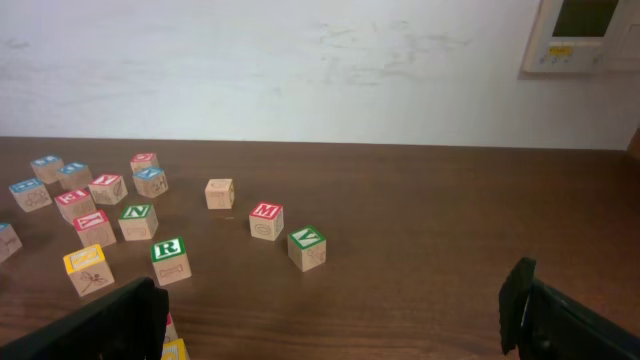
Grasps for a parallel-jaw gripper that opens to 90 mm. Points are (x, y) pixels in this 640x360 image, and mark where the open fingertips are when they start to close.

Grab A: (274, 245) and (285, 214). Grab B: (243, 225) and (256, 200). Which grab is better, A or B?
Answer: A

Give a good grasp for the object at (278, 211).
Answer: [[247, 222], [289, 231]]

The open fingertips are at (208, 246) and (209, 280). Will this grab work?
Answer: No

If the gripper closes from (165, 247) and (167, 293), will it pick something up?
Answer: Yes

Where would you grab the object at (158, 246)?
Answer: [[145, 275], [199, 259]]

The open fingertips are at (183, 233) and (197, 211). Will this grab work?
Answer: No

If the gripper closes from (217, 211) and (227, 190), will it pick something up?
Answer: Yes

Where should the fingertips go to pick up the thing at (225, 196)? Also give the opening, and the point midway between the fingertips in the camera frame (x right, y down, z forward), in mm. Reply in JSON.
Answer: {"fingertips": [[197, 194], [247, 206]], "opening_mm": 80, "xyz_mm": [-128, 28, 436]}

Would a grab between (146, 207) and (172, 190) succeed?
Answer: No

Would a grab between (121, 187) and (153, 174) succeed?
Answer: No

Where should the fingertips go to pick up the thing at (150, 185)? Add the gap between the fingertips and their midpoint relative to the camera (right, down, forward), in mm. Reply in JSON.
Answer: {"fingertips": [[134, 198], [167, 176]], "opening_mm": 65, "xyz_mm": [-237, 12, 464]}

